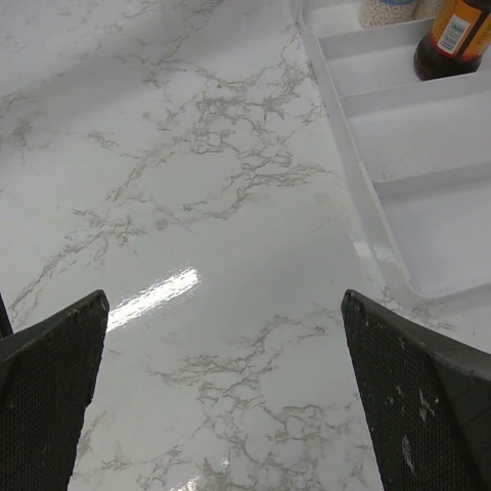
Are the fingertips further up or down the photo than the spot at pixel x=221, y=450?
In the photo, the fingertips appear further up.
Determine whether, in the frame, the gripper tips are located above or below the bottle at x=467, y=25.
In the frame, the gripper tips are below the bottle at x=467, y=25.
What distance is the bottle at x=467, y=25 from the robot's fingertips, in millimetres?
375 millimeters in a straight line.
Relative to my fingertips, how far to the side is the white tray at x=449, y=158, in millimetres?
Probably 229 millimeters to the right.
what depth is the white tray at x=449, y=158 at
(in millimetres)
Estimated at 404 millimeters.
